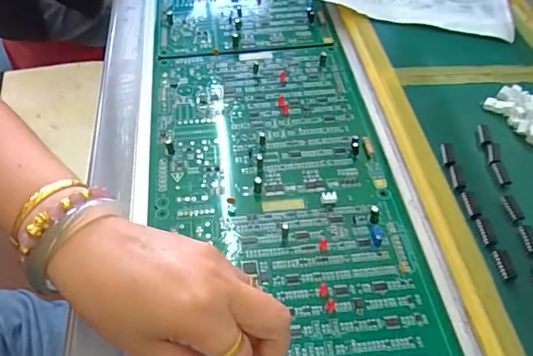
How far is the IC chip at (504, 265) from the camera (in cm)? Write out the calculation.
Endpoints: (495, 248), (510, 281)
Actual span ~ 2.3 cm
Span in pixels = sqrt((510 - 495)**2 + (281 - 248)**2) = 36 px
Focal length ~ 470 px
Distance = focal length * actual span / span in pixels = 470 * 2.3 / 36 = 30.0 cm
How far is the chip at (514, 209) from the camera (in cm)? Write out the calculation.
Endpoints: (504, 195), (519, 221)
Actual span ~ 2.1 cm
Span in pixels = sqrt((519 - 504)**2 + (221 - 195)**2) = 30 px
Distance = focal length * actual span / span in pixels = 470 * 2.1 / 30 = 32.9 cm
